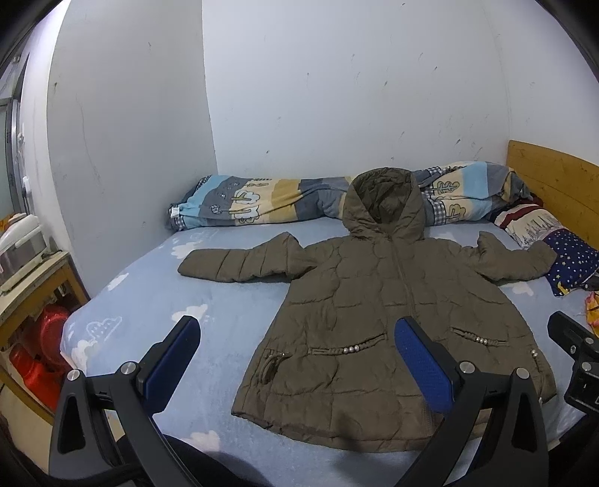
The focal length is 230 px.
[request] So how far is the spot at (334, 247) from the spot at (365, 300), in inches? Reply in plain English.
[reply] A straight line from the spot at (334, 247) to the spot at (365, 300) would be 9.8 inches long.
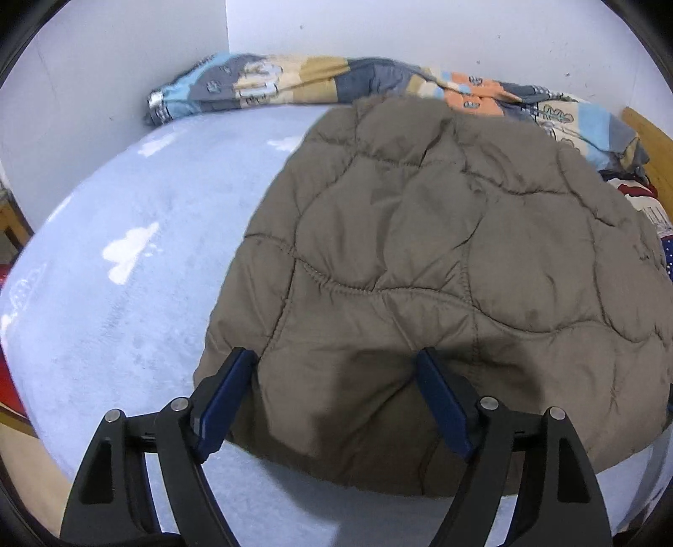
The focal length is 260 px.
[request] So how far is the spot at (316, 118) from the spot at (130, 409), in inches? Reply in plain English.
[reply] A straight line from the spot at (316, 118) to the spot at (130, 409) would be 22.9 inches long.
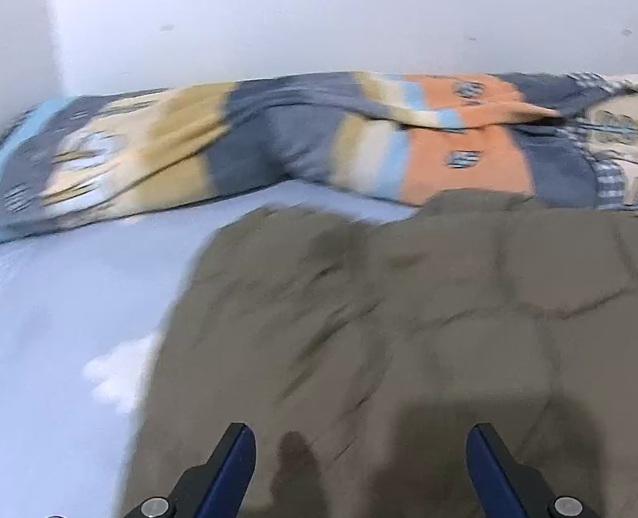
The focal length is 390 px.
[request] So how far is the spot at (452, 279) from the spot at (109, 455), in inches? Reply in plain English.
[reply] A straight line from the spot at (452, 279) to the spot at (109, 455) would be 10.9 inches long.
